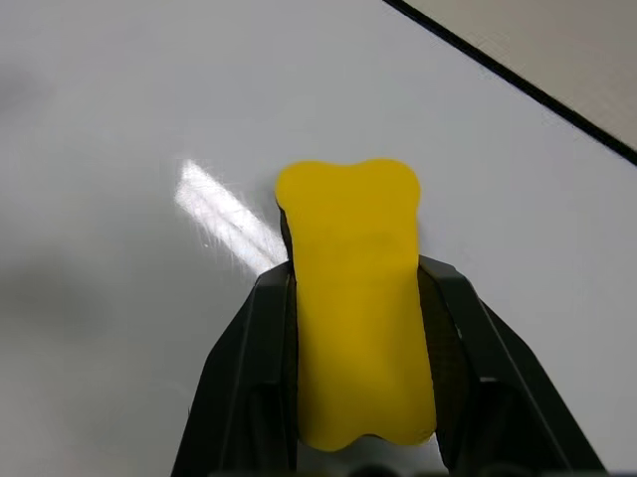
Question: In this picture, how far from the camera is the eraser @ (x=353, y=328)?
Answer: around 8.4 centimeters

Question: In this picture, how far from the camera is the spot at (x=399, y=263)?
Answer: around 9.0 centimeters

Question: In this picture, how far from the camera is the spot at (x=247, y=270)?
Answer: around 12.1 centimeters

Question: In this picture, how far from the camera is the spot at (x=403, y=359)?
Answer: around 8.3 centimeters

